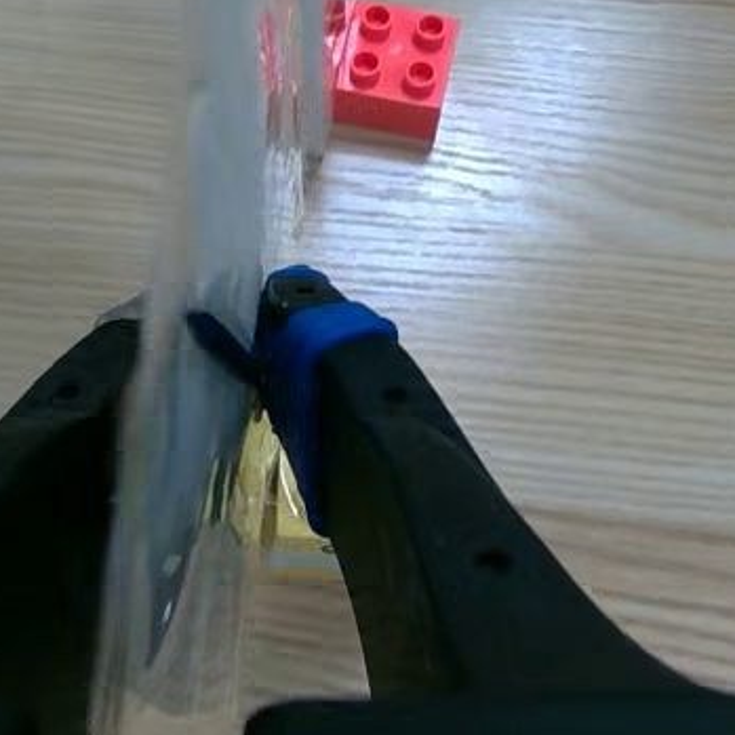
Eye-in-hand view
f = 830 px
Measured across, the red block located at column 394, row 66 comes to 3.2 centimetres.
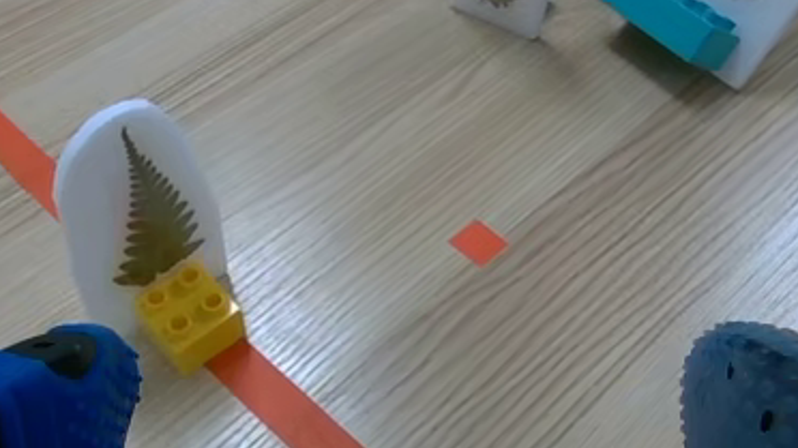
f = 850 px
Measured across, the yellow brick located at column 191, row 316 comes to 3.4 centimetres.
